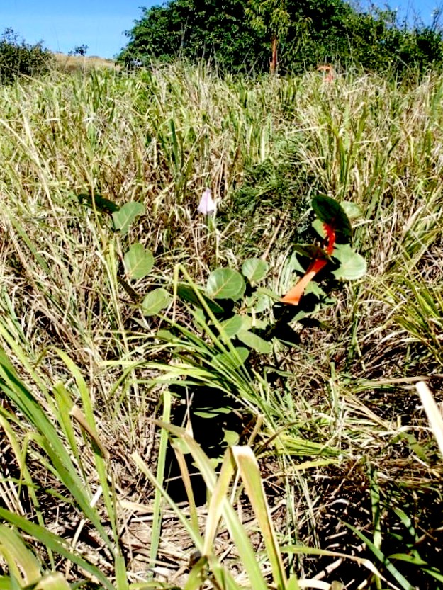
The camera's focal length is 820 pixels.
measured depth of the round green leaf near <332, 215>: 2.10 m
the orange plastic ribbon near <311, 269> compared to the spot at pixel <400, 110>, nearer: The orange plastic ribbon near <311, 269>
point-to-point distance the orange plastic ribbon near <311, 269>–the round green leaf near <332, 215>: 0.15 m
